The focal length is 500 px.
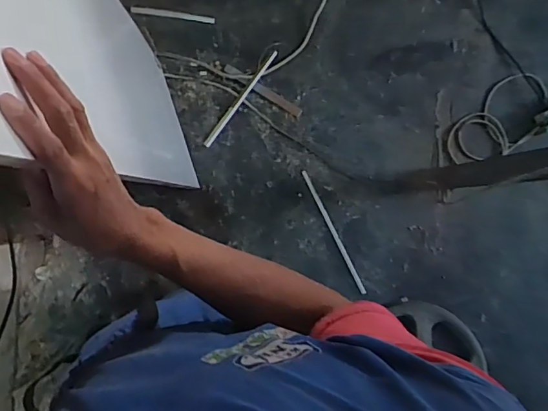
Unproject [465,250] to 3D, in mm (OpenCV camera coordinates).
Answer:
(573, 134, 1482)

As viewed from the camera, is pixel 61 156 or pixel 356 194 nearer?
pixel 61 156

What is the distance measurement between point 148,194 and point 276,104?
0.468 meters

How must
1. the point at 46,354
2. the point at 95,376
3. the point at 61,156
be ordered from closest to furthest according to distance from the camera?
the point at 61,156
the point at 95,376
the point at 46,354

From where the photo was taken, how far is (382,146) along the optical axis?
1499 millimetres

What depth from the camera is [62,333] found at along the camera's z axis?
4.600 feet

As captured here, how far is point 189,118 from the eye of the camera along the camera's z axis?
4.879 ft

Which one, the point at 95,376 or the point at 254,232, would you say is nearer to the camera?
the point at 95,376

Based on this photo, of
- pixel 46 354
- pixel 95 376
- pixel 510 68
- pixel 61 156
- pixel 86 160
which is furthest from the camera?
pixel 510 68

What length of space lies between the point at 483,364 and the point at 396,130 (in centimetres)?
76.0

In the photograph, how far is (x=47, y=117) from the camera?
1.254 ft

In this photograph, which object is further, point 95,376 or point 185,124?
point 185,124

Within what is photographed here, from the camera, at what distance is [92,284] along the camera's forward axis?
1.409 metres

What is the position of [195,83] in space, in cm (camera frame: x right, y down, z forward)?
(-23.5, -36.4, 148.2)

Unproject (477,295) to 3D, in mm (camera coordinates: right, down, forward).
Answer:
(619, 274, 1506)

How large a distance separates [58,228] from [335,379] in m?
0.257

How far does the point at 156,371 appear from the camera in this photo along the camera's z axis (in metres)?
0.387

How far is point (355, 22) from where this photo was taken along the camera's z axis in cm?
154.5

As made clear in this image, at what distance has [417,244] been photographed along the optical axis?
5.028ft

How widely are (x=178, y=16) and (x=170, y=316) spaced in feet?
3.774

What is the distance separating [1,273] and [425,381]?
0.985 meters

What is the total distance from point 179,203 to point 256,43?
1.741 feet

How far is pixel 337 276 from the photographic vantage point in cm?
150.7
